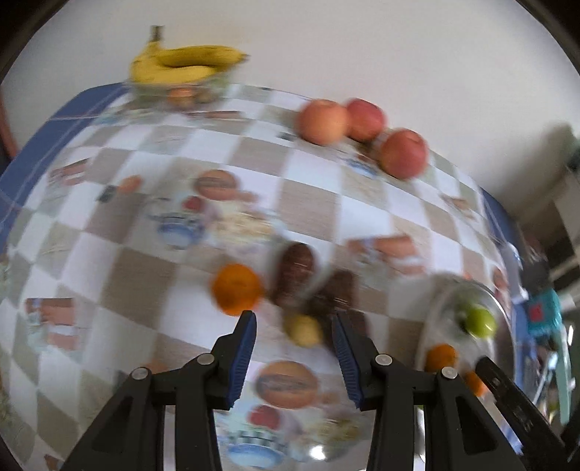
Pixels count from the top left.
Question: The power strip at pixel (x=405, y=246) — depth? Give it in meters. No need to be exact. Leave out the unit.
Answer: Not visible.

Question: Point (x=195, y=226) is how far from the camera? Give it in meters. No need to be exact. Leave out the unit.
Answer: 0.20

Question: bowl visible?
Answer: Yes.

Question: Locate an orange and estimate the distance from the camera (meters).
Answer: (x=236, y=288), 0.15 meters

Question: What's the z-distance of the small yellow fruit at pixel (x=304, y=331) from the camera? Give it in meters. No need to be exact. Leave out the unit.
Answer: 0.15

